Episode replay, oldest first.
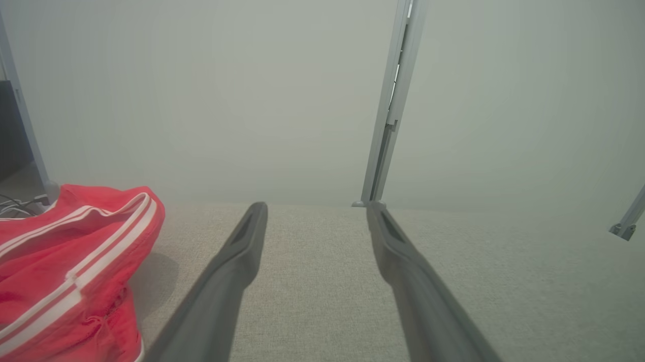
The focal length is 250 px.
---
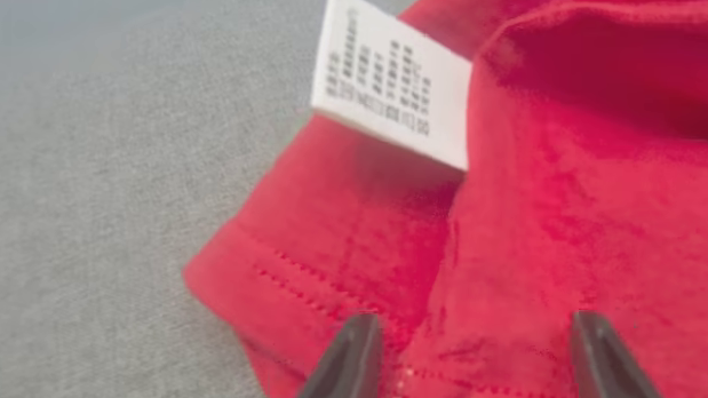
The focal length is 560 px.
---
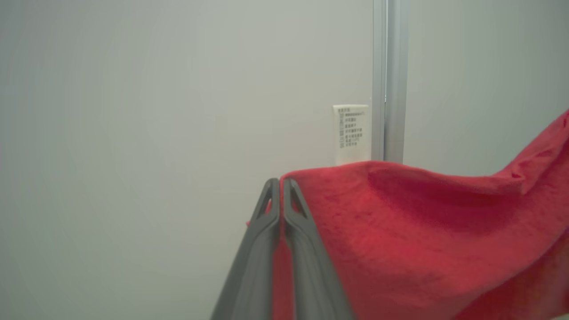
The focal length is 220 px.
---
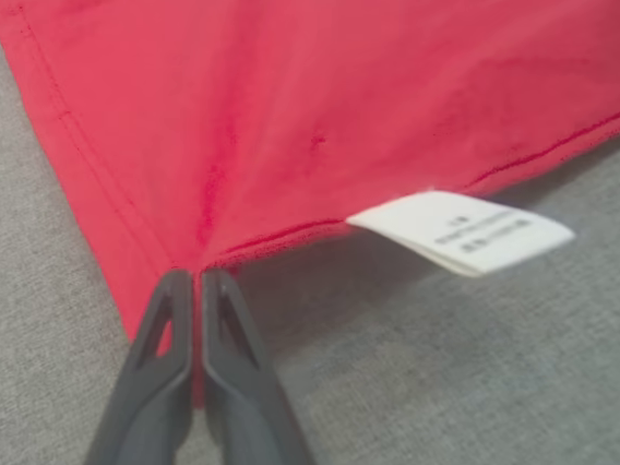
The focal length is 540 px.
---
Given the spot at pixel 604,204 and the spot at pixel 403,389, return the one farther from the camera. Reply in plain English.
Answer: Out of the spot at pixel 604,204 and the spot at pixel 403,389, the one further from the camera is the spot at pixel 604,204.
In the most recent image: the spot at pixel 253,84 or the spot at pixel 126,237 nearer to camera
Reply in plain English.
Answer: Depth-wise, of the spot at pixel 253,84 and the spot at pixel 126,237, the nearer is the spot at pixel 126,237.
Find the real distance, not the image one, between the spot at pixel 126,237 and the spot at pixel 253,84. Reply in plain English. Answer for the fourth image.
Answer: The direct distance between the spot at pixel 126,237 and the spot at pixel 253,84 works out to 74 millimeters.
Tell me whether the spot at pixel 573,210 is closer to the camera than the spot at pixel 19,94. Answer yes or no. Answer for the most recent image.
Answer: yes
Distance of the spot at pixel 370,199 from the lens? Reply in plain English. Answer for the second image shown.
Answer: The depth at the spot at pixel 370,199 is 109 millimeters.
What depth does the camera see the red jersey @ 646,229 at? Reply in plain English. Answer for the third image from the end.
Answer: From where the picture was taken, the red jersey @ 646,229 is about 95 millimeters away.
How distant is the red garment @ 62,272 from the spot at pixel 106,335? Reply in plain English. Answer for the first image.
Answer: A string stretched from the spot at pixel 106,335 to the red garment @ 62,272 would measure 56 millimeters.
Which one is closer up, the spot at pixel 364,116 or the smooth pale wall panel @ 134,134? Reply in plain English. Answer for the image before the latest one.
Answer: Of the spot at pixel 364,116 and the smooth pale wall panel @ 134,134, nearest the camera position is the smooth pale wall panel @ 134,134.
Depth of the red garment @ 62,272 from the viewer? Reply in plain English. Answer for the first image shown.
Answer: The range from the camera to the red garment @ 62,272 is 171 millimeters.
